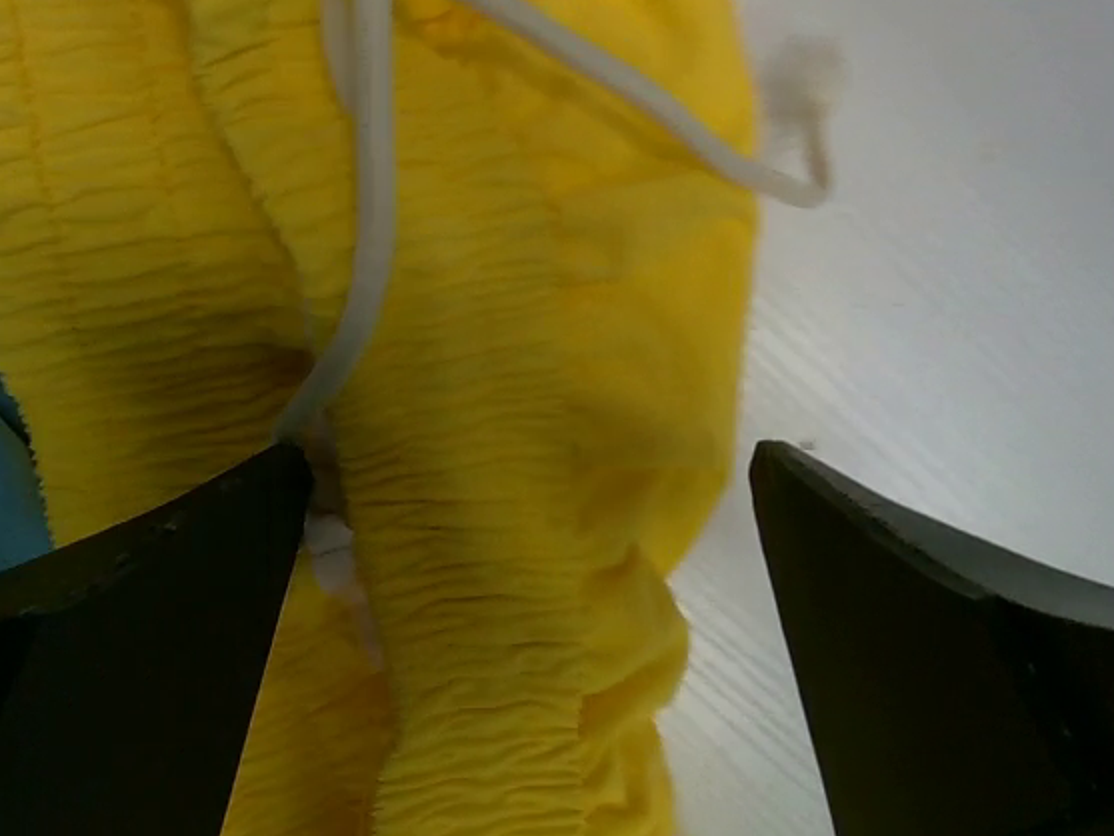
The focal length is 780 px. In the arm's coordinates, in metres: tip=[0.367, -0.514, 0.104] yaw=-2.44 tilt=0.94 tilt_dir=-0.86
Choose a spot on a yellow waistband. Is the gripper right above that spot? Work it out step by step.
Yellow waistband: pixel (489, 483)
Going straight down, the gripper lands at: (522, 458)
Offset right in the picture ≈ -0.006 m
Offset up in the picture ≈ -0.002 m
Picture right, in the arm's axes = (cos(yaw), sin(yaw)) = (cos(-2.44), sin(-2.44)) = (-0.764, -0.645)
Picture up, in the arm's axes = (-sin(yaw), cos(yaw)) = (0.645, -0.764)
Move = offset right · picture right + offset up · picture up = -0.006 · (-0.764, -0.645) + (-0.002) · (0.645, -0.764) = (0.003, 0.005) m
Goal = tip + move = (0.367, -0.514) + (0.003, 0.005) = (0.370, -0.509) m
Distance to move = √(0.003² + 0.005²) = 0.006 m
Lined up (within 0.02 m)? 0.006 < 0.02, so yes
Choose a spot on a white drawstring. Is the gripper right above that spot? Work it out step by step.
White drawstring: pixel (553, 39)
Going straight down, the gripper lands at: (522, 458)
Offset right in the picture ≈ 0.006 m
Offset up in the picture ≈ 0.074 m
Picture right, in the arm's axes = (cos(yaw), sin(yaw)) = (cos(-2.44), sin(-2.44)) = (-0.764, -0.645)
Picture up, in the arm's axes = (-sin(yaw), cos(yaw)) = (0.645, -0.764)
Move = offset right · picture right + offset up · picture up = 0.006 · (-0.764, -0.645) + 0.074 · (0.645, -0.764) = (0.043, -0.060) m
Goal = tip + move = (0.367, -0.514) + (0.043, -0.060) = (0.410, -0.574) m
Distance to move = √(0.043² + (-0.060)²) = 0.074 m
Lined up (within 0.02 m)? 0.074 ≥ 0.02, so no
